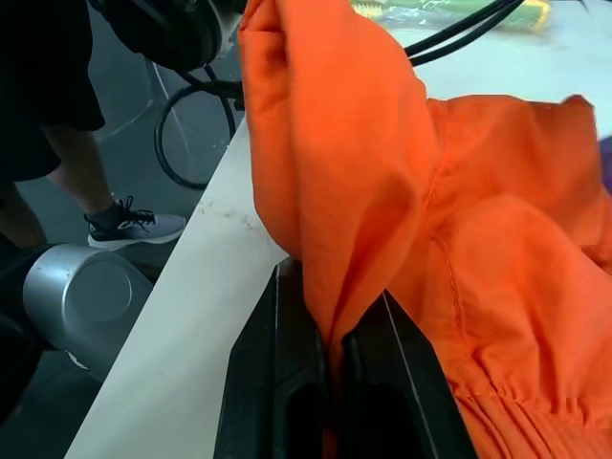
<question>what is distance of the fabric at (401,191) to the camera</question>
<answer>0.065 metres</answer>
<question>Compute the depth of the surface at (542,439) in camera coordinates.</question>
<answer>0.080 metres</answer>
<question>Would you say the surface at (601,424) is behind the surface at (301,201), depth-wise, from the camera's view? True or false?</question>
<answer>true</answer>
